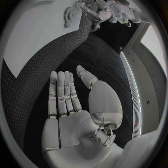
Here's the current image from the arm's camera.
Which is further off, the surface at column 112, row 52 or the surface at column 104, row 70?
The surface at column 112, row 52
What depth does the camera see the surface at column 80, row 48 at? Roughly is fine.
970 mm
Which object has the greater depth, the surface at column 94, row 46 or the surface at column 107, row 47?
The surface at column 107, row 47
Distance, the surface at column 107, row 47 to the surface at column 80, row 48? Roughly is fine.
1305 mm
Does the surface at column 75, row 38 lie beyond 700 mm of the camera? (yes/no)
No
is the camera less than 90 mm away from the surface at column 66, row 43
(yes/no)
No
What is the true 3D distance from the surface at column 94, row 46 to the surface at column 104, row 70? Roughly is fine.
732 mm
